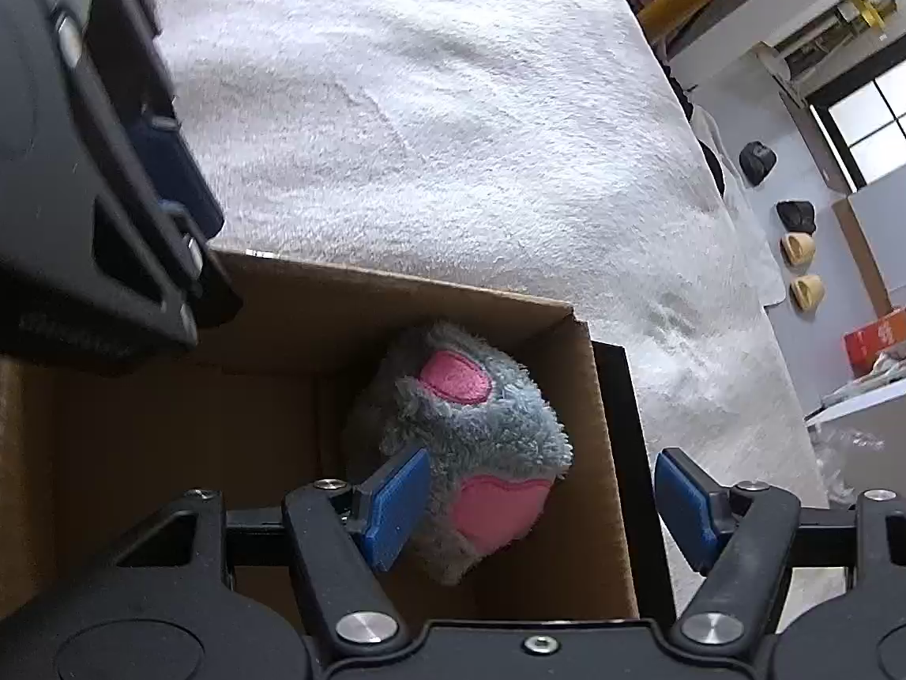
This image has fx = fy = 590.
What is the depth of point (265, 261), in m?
0.148
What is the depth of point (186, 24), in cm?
25.5
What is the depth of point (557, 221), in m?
0.390
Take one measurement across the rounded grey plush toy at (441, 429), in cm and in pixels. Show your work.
True size ≈ 7.7 cm
Edge pixels: (382, 361), (528, 530)
Size in the image = sqrt((528 - 382)^2 + (530 - 361)^2) = 223 px
